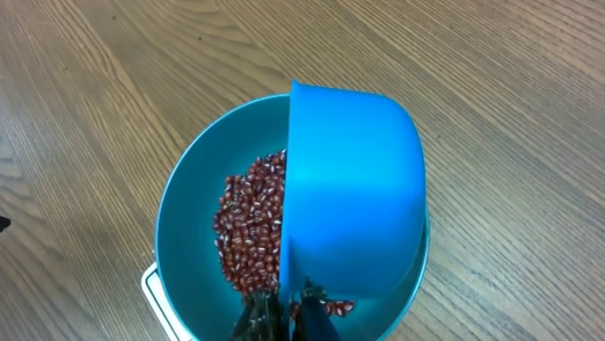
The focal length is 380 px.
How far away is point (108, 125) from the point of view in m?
0.398

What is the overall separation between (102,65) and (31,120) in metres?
0.104

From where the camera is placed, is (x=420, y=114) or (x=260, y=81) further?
(x=260, y=81)

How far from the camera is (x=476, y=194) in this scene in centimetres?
30.2

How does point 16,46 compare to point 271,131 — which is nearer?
point 271,131

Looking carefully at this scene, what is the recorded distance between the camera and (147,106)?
0.394 m

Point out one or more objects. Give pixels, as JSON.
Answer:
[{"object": "small blue plastic scoop", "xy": [350, 191]}]

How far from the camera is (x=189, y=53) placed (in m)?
0.403

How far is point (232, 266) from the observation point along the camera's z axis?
27.5 centimetres

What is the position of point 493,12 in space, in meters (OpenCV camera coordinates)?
(0.174, -0.144, 0.345)

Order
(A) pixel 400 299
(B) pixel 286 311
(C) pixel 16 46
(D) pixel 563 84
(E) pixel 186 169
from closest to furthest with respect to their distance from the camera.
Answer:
(B) pixel 286 311 → (A) pixel 400 299 → (E) pixel 186 169 → (D) pixel 563 84 → (C) pixel 16 46

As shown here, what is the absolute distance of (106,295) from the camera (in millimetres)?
344

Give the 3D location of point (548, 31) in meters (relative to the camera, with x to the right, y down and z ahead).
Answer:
(0.214, -0.120, 0.329)

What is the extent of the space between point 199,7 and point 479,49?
294 millimetres

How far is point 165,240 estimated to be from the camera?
0.242 meters

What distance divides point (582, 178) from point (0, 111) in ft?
1.973

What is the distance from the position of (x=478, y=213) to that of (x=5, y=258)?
457mm

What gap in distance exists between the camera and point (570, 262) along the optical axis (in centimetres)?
27.6
